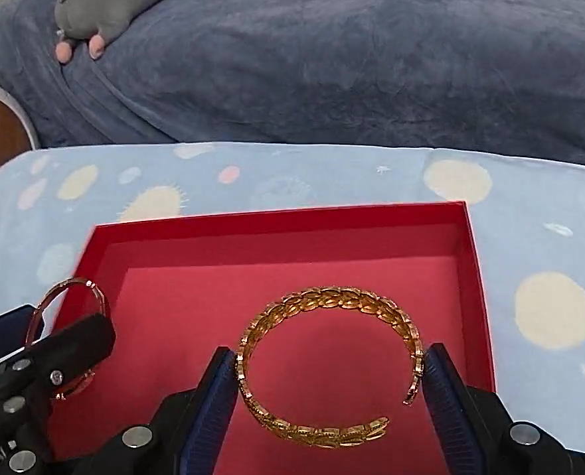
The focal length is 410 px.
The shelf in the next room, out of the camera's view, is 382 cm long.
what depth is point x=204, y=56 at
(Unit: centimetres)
75.1cm
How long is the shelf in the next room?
382 cm
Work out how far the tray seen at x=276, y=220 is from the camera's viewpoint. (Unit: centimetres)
23.7cm
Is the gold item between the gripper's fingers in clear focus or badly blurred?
In clear focus
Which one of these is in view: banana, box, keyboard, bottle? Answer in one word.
Box
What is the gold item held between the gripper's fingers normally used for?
It is normally worn as jewelry.
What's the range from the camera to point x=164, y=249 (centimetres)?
27.4cm
